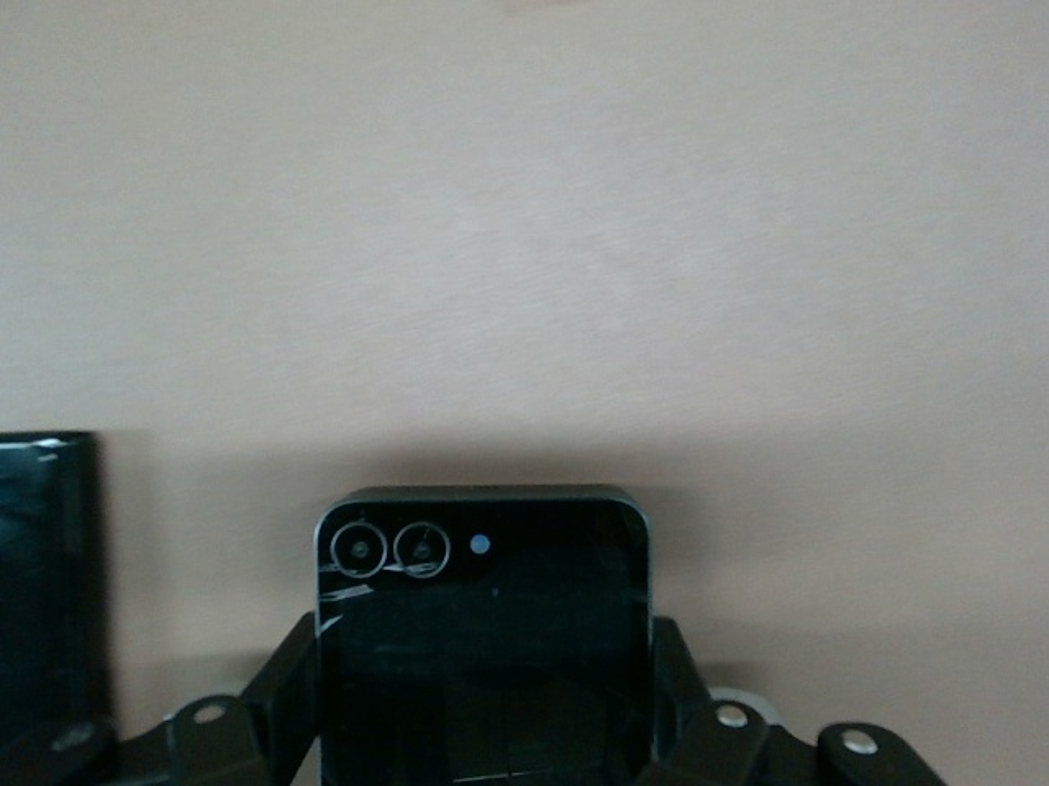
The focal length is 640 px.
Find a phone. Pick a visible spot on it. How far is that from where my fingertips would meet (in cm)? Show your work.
Where the fingertips would meet: pixel (489, 640), depth ≈ 16.4 cm
Phone: pixel (485, 613), depth ≈ 12.8 cm
Forward = object depth - fingertip depth = 12.8 - 16.4 = -3.6 cm
Right of the fingertips ≈ 0.2 cm
Down from the fingertips ≈ -1.9 cm
Distance = sqrt(forward^2 + right^2 + down^2) = sqrt((-3.6)^2 + 0.2^2 + (-1.9)^2) = 4.1 cm
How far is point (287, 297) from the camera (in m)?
0.15
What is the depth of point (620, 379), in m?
0.15
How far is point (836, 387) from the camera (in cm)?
14.8
